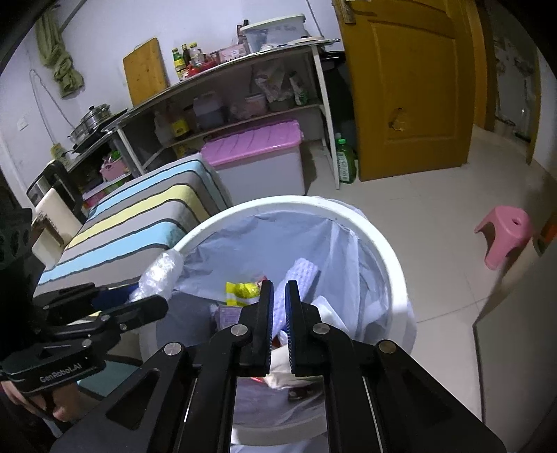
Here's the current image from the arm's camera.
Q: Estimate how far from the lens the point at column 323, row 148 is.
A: About 134.9 cm from the camera.
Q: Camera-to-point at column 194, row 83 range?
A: Roughly 77.8 cm from the viewpoint.
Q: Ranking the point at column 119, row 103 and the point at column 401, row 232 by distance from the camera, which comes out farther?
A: The point at column 119, row 103, by depth.
